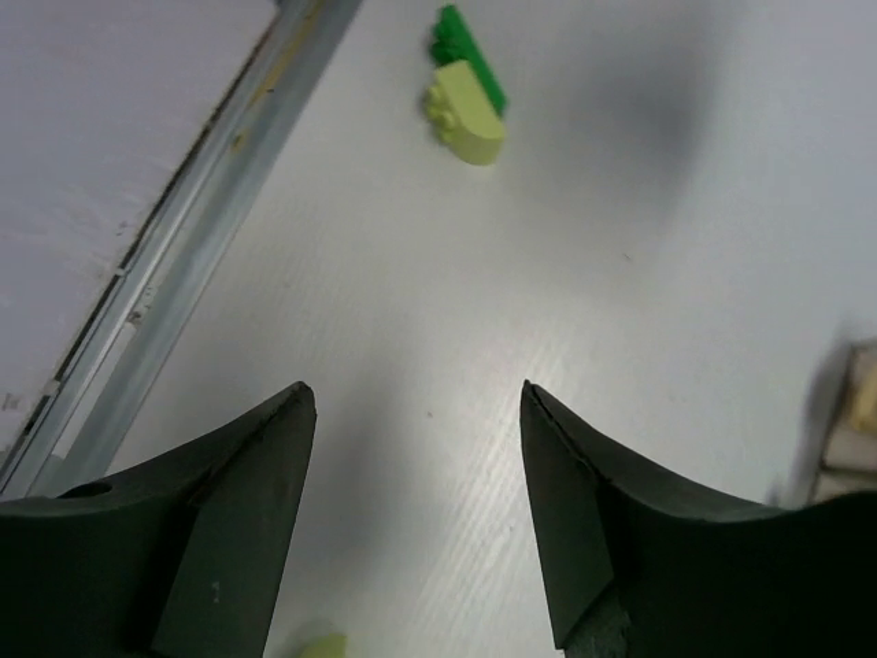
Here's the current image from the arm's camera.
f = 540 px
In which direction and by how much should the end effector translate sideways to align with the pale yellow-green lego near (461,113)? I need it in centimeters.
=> right: 1.6 cm
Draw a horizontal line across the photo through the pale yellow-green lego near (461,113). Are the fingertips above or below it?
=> below
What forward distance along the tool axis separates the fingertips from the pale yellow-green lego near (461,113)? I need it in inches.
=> 7.2 in
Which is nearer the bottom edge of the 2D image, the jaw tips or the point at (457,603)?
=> the point at (457,603)
